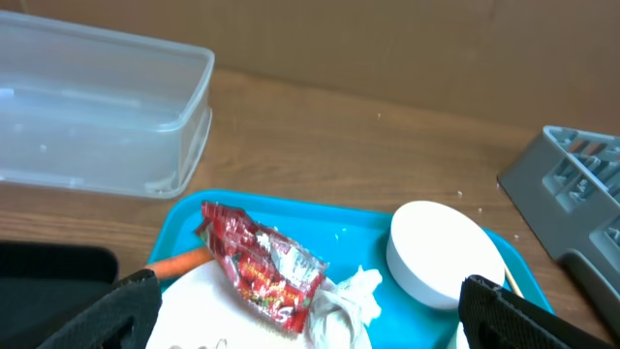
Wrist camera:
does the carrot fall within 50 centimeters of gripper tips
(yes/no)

yes

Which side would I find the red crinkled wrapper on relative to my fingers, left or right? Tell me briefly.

Going by the photo, left.

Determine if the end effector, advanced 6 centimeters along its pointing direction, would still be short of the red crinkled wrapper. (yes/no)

yes

